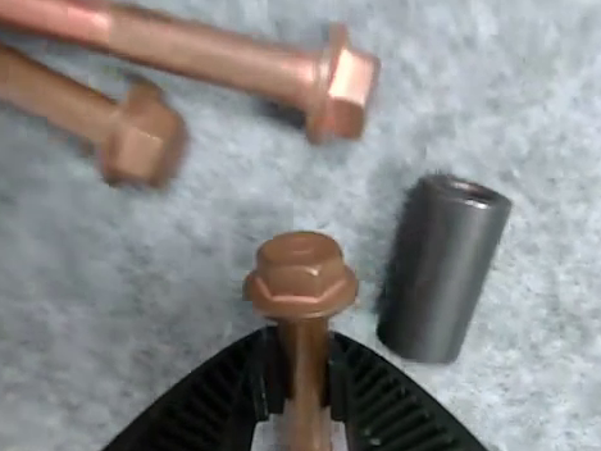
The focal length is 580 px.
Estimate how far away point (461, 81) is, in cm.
11.0
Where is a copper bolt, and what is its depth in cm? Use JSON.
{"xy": [301, 292], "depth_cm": 10.9}
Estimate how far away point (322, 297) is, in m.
0.110
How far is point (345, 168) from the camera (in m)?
0.120
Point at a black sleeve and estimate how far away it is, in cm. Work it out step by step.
Pixel: (444, 267)
Edge pixels: (403, 356), (467, 180)
Size in pixels = √((467 − 403)² + (356 − 180)²) = 187 px
True size ≈ 3.8 cm
Distance = focal length × true size / size in pixels = 580 × 3.8 / 187 = 11.8 cm
